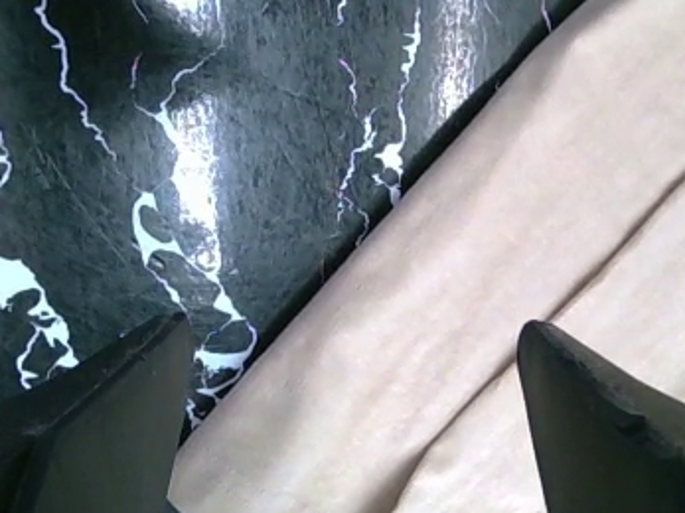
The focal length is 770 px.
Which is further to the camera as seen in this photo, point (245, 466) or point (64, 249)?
point (245, 466)

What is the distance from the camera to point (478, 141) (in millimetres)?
263

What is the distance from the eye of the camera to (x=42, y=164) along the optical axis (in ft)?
0.699

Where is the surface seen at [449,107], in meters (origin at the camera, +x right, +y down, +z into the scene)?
(0.036, -0.050, 0.256)

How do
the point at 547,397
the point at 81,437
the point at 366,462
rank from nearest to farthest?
1. the point at 81,437
2. the point at 547,397
3. the point at 366,462

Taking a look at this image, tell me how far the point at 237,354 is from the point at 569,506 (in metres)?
0.166

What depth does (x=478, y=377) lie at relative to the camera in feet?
1.035

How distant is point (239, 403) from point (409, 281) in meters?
0.074

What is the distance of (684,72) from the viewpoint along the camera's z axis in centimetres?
27.9

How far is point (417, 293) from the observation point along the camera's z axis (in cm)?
28.2

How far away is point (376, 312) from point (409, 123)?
0.070 metres

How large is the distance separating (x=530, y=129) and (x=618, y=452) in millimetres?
192

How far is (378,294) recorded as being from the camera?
0.902ft

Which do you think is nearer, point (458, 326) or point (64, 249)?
point (64, 249)

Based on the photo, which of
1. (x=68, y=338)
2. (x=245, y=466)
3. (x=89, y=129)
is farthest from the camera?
(x=245, y=466)

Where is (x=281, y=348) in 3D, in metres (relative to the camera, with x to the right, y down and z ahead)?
(-0.021, 0.032, 0.269)

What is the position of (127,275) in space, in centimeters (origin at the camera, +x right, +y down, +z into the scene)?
(-6.5, 0.6, 23.7)

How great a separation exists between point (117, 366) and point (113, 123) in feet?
0.393

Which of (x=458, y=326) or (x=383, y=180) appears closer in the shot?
(x=383, y=180)

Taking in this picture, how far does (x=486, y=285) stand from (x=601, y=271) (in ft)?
0.187

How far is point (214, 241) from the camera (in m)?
0.243

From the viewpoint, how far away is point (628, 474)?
0.291ft

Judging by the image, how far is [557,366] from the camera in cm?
12.2
